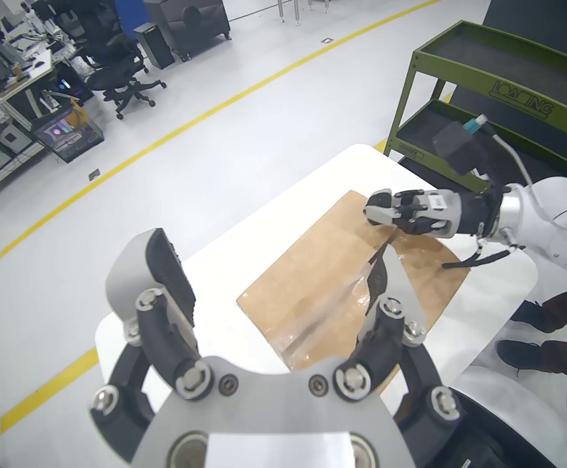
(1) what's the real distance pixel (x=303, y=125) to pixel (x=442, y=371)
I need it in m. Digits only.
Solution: 1.79
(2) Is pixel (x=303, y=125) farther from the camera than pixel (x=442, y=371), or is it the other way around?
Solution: pixel (x=303, y=125)
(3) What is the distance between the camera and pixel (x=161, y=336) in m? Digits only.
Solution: 0.07
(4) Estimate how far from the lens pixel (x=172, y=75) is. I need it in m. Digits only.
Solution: 2.58
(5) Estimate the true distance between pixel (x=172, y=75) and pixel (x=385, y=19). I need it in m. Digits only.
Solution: 2.84
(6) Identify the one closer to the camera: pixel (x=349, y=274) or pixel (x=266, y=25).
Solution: pixel (x=349, y=274)
